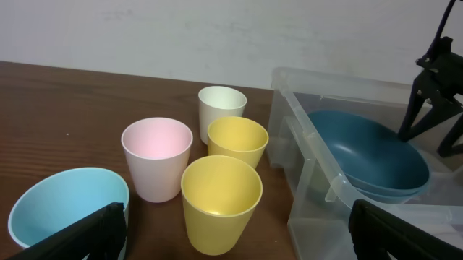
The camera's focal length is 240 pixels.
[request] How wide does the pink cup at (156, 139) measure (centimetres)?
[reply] around 6.8 cm
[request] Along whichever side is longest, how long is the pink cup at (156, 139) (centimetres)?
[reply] around 9.9 cm
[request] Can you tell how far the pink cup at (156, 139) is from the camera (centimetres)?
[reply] around 29.5 cm
